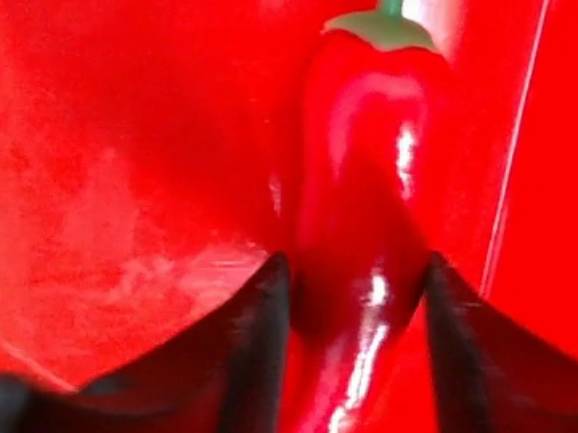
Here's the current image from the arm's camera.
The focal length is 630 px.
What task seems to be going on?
The gripper seems to be picking up or placing a red pepper.
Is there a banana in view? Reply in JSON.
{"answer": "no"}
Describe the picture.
A shiny red chili pepper with a green top lies on a red surface, with dark gripper fingers on either side of it.
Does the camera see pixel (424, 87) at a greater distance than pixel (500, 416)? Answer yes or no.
yes
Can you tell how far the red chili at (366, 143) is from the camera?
roughly 11.5 centimetres
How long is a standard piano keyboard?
About 1.2 metres
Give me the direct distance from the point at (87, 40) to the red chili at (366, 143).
roughly 5.9 centimetres
